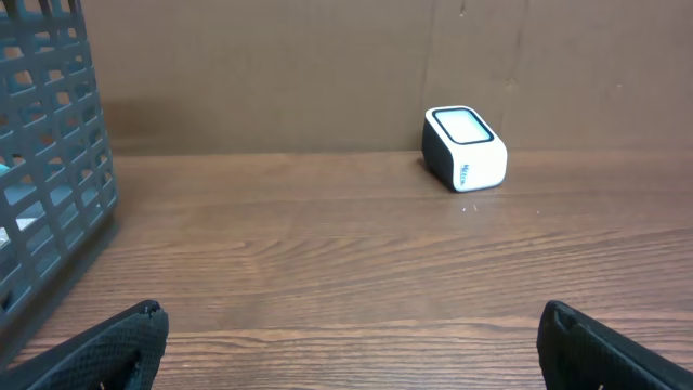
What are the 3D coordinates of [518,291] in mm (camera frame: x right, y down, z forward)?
(163, 92, 335)

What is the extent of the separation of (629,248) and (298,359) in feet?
1.251

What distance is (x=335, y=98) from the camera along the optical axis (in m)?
0.587

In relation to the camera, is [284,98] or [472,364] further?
[284,98]

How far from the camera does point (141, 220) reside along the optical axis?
435mm

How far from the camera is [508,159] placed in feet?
1.961

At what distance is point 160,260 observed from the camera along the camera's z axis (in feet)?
1.213

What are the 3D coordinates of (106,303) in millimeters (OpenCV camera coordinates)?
(-220, 98, 317)

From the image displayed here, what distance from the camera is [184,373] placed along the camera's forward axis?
0.854 ft

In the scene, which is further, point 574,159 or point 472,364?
point 574,159

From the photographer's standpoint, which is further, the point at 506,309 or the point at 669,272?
the point at 669,272

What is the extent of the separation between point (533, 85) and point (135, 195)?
0.645 m

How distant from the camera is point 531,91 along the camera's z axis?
1.952 ft

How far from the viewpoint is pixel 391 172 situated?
1.819 ft

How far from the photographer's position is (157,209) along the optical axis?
455mm

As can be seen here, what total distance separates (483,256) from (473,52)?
34.9 centimetres

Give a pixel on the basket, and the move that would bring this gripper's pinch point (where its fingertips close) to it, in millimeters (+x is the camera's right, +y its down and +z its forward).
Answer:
(54,163), offset (-245, -61, 197)

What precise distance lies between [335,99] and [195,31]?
234 mm
